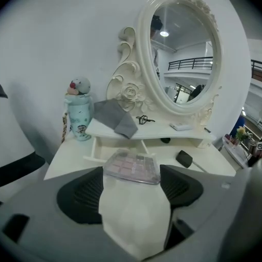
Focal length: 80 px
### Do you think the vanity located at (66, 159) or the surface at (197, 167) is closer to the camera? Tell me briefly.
It looks like the vanity located at (66, 159) is nearer.

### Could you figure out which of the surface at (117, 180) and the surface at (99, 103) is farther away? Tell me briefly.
The farther one is the surface at (99, 103).

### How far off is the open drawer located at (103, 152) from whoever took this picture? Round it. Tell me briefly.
Roughly 24 centimeters.

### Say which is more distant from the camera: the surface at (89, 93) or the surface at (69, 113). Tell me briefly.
My answer is the surface at (89, 93).

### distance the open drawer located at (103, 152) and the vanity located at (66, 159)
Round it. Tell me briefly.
Approximately 13 centimeters.

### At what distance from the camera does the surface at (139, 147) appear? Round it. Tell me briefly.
The camera is 25 centimeters from the surface at (139, 147).

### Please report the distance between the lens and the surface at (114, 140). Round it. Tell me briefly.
Close to 26 centimeters.

